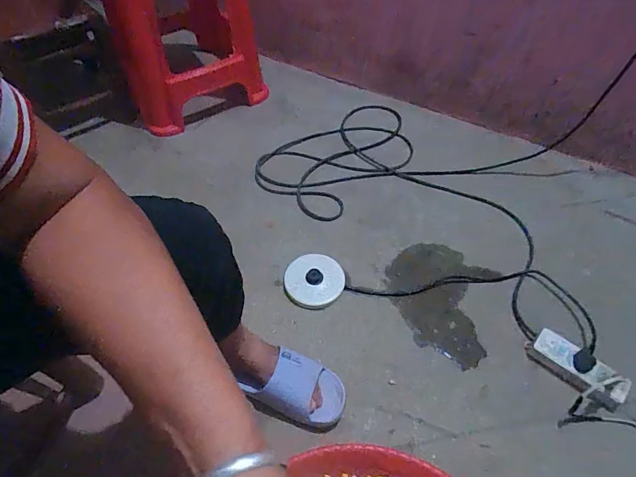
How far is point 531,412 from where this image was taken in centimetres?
71.2

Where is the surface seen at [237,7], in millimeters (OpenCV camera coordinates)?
(-225, -635, 1101)

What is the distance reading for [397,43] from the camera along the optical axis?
114.5 cm

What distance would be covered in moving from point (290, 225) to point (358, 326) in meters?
0.283

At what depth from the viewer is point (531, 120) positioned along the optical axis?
44.28 inches

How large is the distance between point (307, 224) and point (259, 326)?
274 mm

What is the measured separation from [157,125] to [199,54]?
0.380 meters

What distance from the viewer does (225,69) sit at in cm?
110.3

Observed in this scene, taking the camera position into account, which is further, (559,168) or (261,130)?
(261,130)

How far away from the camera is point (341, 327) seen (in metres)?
0.789

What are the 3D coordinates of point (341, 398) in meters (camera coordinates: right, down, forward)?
(0.038, 0.273, 0.692)

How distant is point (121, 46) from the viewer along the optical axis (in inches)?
38.34

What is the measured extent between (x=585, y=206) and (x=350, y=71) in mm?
768

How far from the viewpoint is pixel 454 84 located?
1234mm

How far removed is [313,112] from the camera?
1240 millimetres

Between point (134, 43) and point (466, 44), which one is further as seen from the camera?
point (466, 44)

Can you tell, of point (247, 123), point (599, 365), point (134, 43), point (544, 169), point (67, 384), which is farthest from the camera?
point (247, 123)

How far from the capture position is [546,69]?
41.36 inches

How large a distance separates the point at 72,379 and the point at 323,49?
1125 millimetres

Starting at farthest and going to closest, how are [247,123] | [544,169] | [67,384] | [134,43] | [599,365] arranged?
[247,123], [544,169], [134,43], [599,365], [67,384]

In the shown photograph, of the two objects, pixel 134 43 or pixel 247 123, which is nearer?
pixel 134 43

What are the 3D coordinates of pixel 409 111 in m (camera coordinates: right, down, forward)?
(0.256, -0.360, 1.169)

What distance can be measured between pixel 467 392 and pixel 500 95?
833 millimetres
